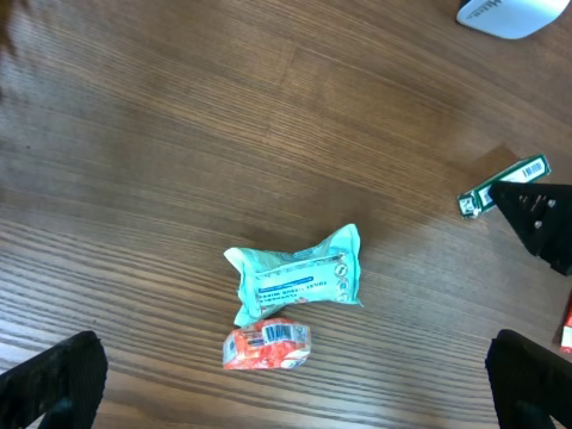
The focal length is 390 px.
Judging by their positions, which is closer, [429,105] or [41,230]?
[41,230]

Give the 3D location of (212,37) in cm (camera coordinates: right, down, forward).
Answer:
(-6.3, -15.3, 33.6)

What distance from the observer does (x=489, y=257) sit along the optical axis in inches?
17.06

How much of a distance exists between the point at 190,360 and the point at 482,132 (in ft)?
1.250

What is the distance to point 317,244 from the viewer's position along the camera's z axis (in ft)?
1.249

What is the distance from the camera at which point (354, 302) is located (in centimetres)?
36.1

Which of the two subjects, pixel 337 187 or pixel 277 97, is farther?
pixel 337 187

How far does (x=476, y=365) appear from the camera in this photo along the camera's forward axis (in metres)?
0.445

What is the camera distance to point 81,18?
0.311 m

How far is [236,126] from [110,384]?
0.839 feet

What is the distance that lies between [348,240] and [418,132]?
0.143 meters

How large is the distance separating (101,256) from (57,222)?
4.4cm

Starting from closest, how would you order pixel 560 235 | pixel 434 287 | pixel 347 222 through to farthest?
pixel 560 235
pixel 347 222
pixel 434 287

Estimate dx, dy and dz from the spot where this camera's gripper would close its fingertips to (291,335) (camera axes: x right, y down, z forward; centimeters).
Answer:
(0.2, 7.2, 24.2)

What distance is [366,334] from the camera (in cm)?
40.5

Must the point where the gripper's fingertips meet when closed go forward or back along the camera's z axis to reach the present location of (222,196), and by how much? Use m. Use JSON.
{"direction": "forward", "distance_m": 0.258}

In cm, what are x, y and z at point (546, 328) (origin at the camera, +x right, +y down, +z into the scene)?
(32.5, 14.2, 46.7)

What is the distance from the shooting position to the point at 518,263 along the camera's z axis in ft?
1.460

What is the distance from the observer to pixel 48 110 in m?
0.313

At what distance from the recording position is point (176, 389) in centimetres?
36.2

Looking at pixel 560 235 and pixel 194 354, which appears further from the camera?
pixel 194 354

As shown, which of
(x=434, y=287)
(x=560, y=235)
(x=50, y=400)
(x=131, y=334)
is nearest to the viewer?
(x=50, y=400)

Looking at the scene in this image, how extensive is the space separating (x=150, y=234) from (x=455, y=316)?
338mm

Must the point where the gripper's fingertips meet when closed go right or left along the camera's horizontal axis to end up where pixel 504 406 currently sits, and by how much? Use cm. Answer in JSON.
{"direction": "right", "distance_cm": 4.8}

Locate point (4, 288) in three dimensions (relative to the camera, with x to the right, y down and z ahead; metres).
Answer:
(-0.229, 0.061, 0.319)

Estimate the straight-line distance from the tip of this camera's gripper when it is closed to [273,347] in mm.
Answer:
249

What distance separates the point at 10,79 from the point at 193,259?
201 millimetres
